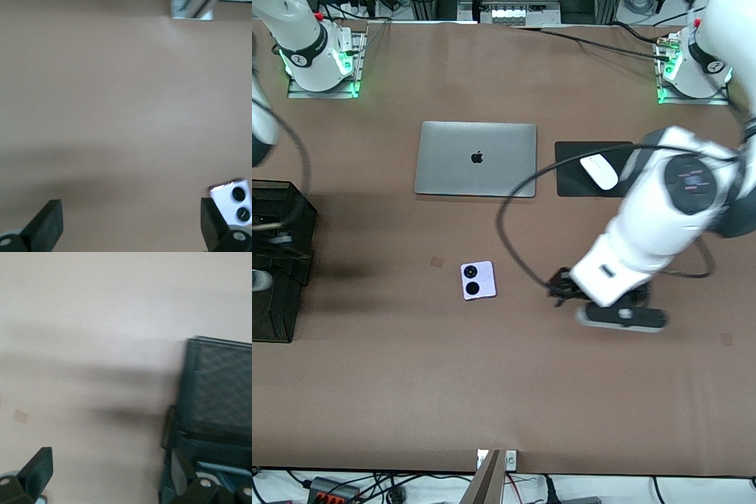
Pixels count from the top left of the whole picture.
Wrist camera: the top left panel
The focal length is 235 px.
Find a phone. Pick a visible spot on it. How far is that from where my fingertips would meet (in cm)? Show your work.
Where the fingertips would meet: at (132, 203), depth ≈ 16.4 cm
Phone: at (234, 201), depth ≈ 44.9 cm
Forward = object depth − fingertip depth = 44.9 − 16.4 = 28.5 cm
Right of the fingertips ≈ 17.8 cm
Down from the fingertips ≈ 10.6 cm
Total distance = √(forward² + right² + down²) = √(28.5² + 17.8² + 10.6²) = 35.2 cm
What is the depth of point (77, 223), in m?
0.409
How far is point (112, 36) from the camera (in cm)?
43.8
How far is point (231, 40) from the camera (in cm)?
48.3
